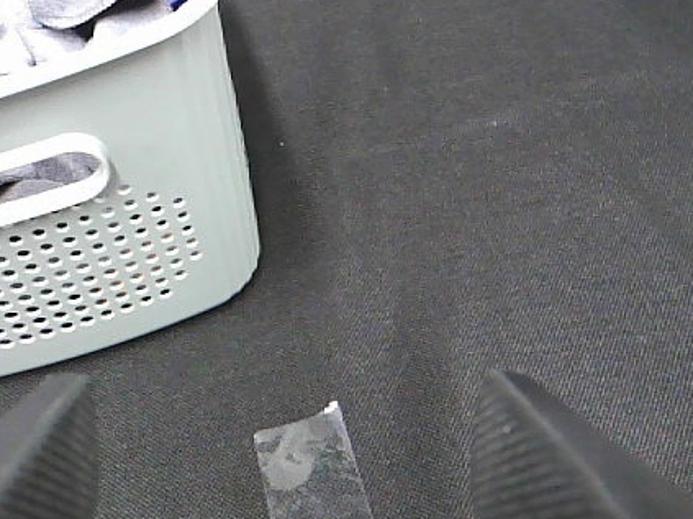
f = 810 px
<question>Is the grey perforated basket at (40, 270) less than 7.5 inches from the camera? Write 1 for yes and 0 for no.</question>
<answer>0</answer>
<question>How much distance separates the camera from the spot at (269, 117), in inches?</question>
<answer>~21.0 inches.</answer>
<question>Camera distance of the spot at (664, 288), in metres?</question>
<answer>~0.434 metres.</answer>
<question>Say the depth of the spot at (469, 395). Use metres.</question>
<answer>~0.402 metres.</answer>
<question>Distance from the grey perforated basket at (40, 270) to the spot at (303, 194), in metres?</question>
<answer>~0.178 metres.</answer>
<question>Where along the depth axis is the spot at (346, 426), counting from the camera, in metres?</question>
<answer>~0.395 metres.</answer>
